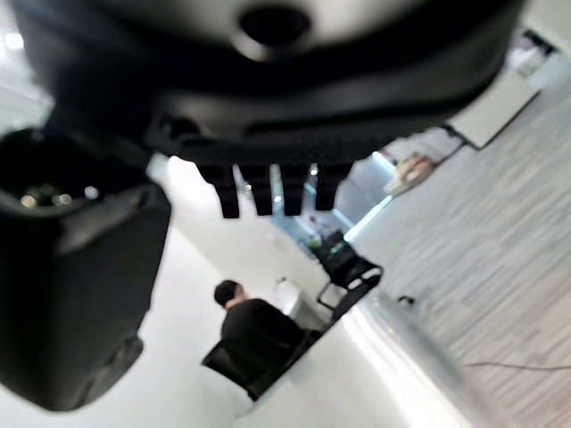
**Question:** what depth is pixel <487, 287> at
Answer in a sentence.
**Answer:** From the viewpoint of this photo, pixel <487, 287> is 1439 millimeters away.

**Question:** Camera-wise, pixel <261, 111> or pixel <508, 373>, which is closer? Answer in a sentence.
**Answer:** Looking at pixel <261, 111> and pixel <508, 373>, what sits nearer the lens is pixel <261, 111>.

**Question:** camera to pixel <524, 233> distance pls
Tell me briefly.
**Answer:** The depth of pixel <524, 233> is 1533 millimeters.

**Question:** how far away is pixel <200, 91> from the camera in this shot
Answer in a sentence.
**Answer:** The distance between the camera and pixel <200, 91> comes out to 48 millimeters.

